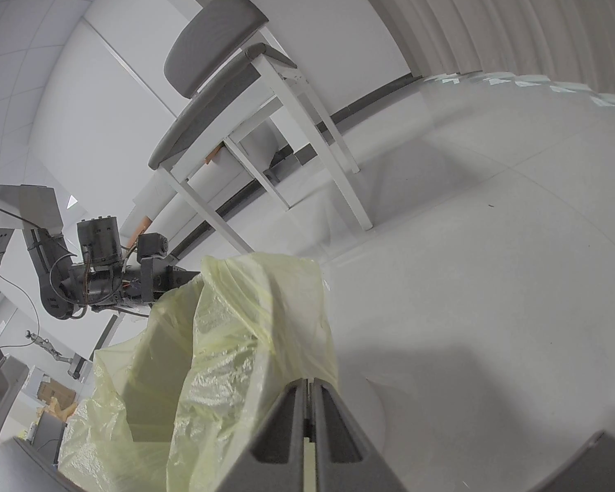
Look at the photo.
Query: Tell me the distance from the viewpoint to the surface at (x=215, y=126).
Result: Approx. 37.7 cm.
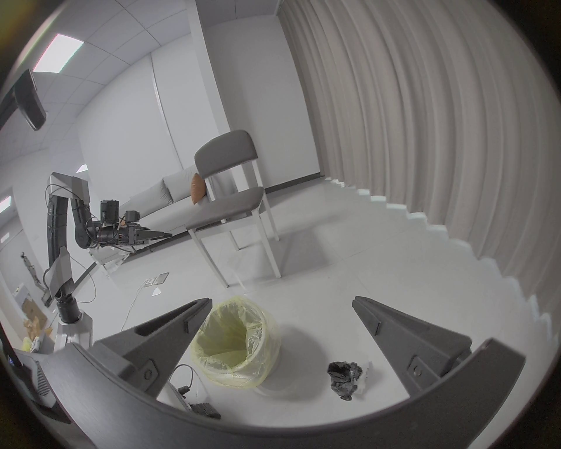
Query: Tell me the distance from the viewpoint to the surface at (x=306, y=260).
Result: Approx. 87.7 cm.
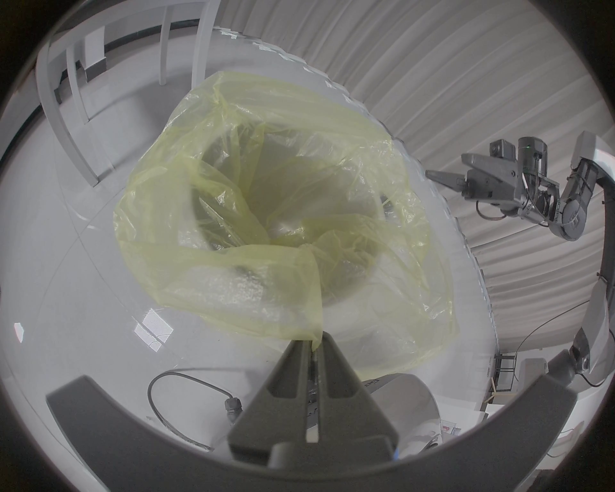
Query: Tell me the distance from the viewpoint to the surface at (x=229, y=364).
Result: Approx. 27.2 cm.
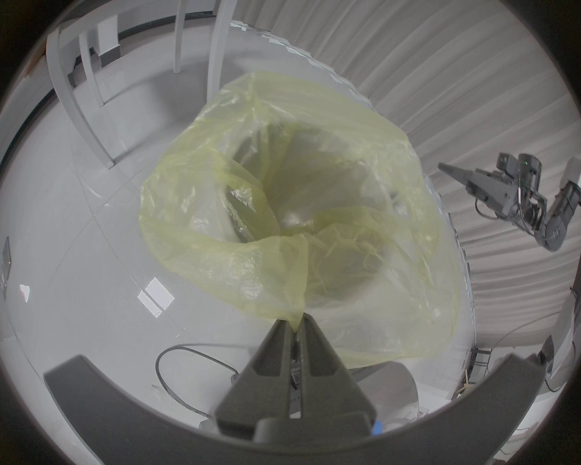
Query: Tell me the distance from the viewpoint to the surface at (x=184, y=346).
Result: Approx. 24.7 cm.
